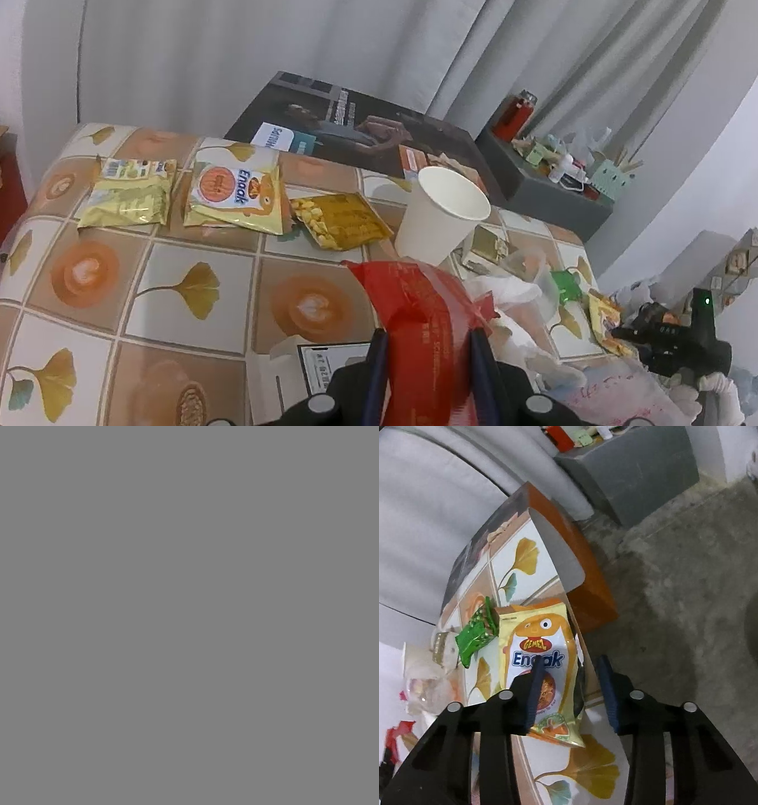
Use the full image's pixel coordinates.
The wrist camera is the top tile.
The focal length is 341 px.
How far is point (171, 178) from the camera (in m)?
0.25
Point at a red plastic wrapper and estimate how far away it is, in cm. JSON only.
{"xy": [419, 296], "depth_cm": 11.7}
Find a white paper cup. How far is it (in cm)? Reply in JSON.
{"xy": [440, 218], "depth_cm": 29.0}
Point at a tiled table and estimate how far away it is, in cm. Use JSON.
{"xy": [146, 318], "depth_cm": 17.7}
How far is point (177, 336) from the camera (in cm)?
18.3
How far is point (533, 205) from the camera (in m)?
1.03
